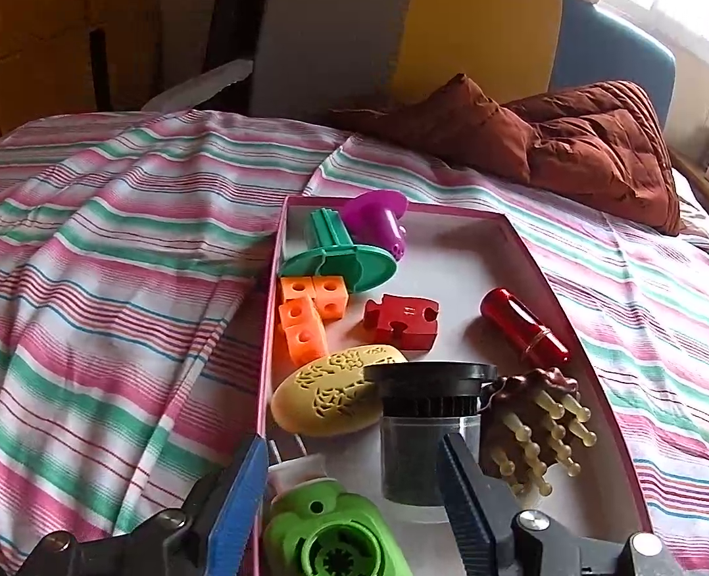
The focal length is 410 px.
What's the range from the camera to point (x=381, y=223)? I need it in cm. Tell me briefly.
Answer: The camera sees point (x=381, y=223) at a depth of 28.8 cm.
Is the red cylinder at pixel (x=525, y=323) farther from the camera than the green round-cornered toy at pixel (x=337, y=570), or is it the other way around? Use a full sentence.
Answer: Seen from the camera, of the red cylinder at pixel (x=525, y=323) and the green round-cornered toy at pixel (x=337, y=570) the further one is the red cylinder.
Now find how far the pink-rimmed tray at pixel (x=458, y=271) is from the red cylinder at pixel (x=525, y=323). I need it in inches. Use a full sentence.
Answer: Between the red cylinder at pixel (x=525, y=323) and the pink-rimmed tray at pixel (x=458, y=271), the distance is 3.2 in.
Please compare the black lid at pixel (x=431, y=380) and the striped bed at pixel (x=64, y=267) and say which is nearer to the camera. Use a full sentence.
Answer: Measured from the camera, the closer of the black lid at pixel (x=431, y=380) and the striped bed at pixel (x=64, y=267) is the black lid.
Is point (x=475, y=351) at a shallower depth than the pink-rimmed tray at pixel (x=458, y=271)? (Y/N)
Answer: Y
